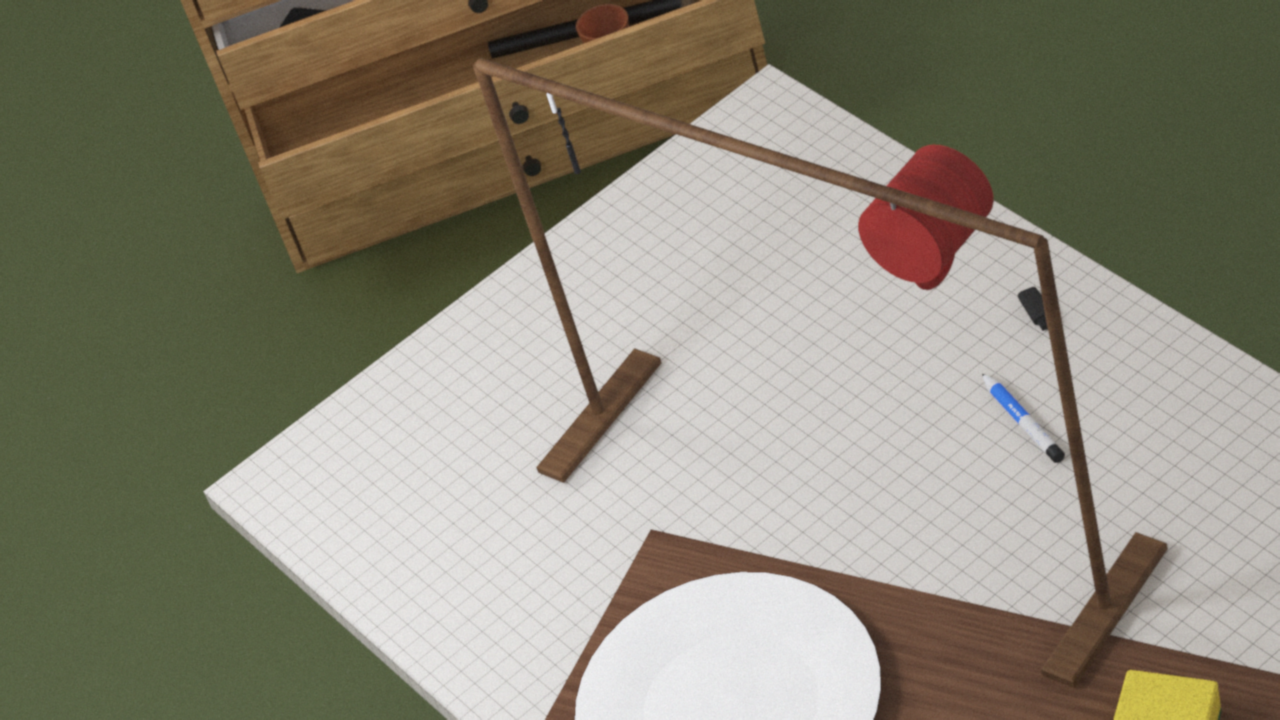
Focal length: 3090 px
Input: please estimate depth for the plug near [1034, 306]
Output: About 2.81 metres from the camera.
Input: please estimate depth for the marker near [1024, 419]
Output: About 2.72 metres from the camera.
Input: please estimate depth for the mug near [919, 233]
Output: About 2.34 metres from the camera.
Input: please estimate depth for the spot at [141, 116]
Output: About 4.78 metres from the camera.
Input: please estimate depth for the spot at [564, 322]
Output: About 2.75 metres from the camera.
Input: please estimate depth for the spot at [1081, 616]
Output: About 2.56 metres from the camera.
